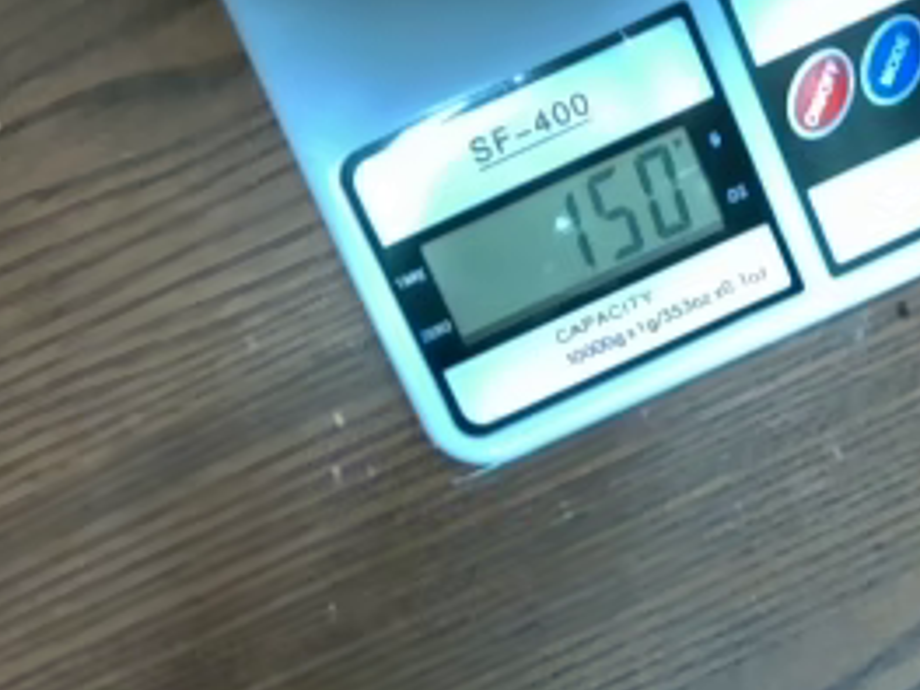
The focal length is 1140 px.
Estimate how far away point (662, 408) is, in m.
0.224
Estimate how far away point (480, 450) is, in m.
0.210
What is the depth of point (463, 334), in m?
0.207
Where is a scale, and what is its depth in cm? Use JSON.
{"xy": [666, 120], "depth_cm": 20.3}
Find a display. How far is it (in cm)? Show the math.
Position in the image: (596, 225)
Opposite edges: (443, 295), (704, 175)
Apparent size = sqrt((704 - 443)^2 + (295 - 175)^2) = 287 px
Physical size: about 5.2 cm
Distance = focal length * physical size / apparent size = 1140 * 5.2 / 287 = 20.7 cm
